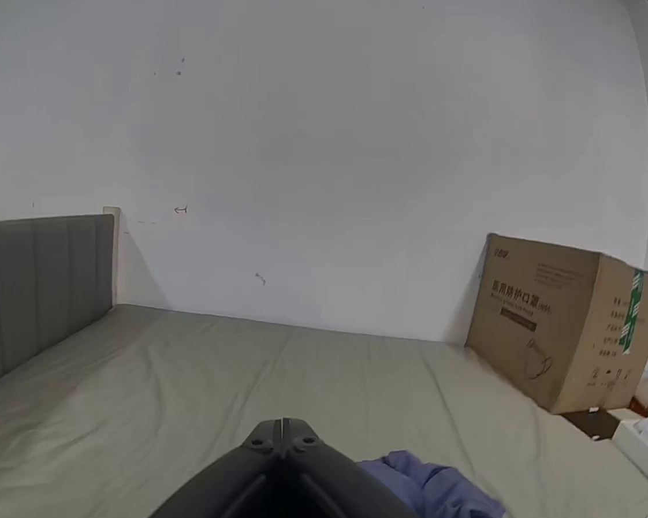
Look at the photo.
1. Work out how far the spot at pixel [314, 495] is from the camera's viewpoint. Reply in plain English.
Close to 6.9 cm.
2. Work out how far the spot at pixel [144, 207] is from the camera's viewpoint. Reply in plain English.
Close to 112.6 cm.
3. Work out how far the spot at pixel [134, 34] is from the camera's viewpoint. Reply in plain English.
Close to 101.6 cm.
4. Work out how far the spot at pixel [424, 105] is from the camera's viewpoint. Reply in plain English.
Close to 121.4 cm.
